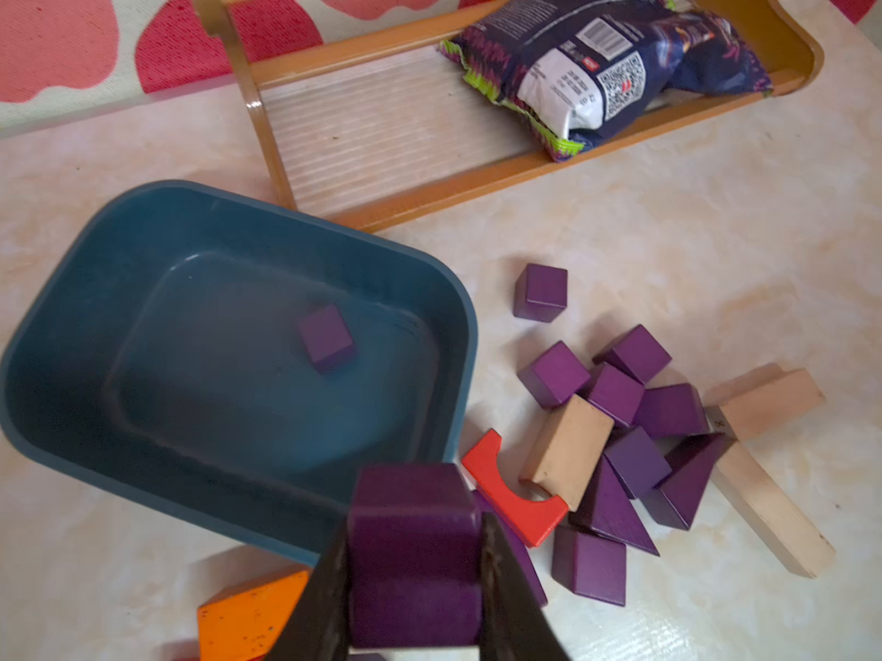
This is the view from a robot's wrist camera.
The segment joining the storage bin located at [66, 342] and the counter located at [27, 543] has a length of 0.118 m.
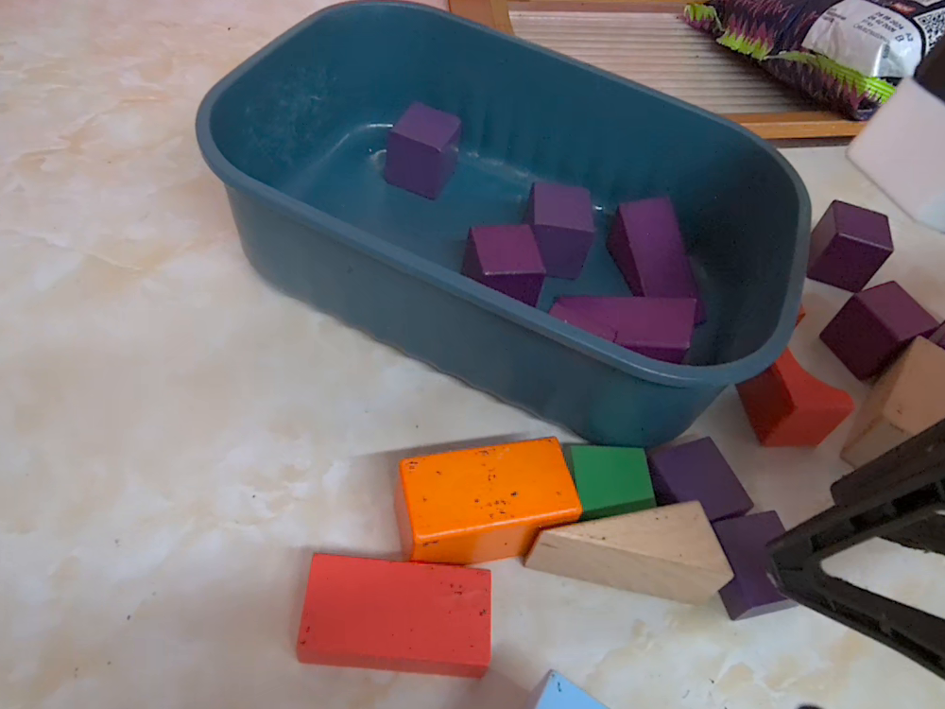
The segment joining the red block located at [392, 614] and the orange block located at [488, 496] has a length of 0.046 m.
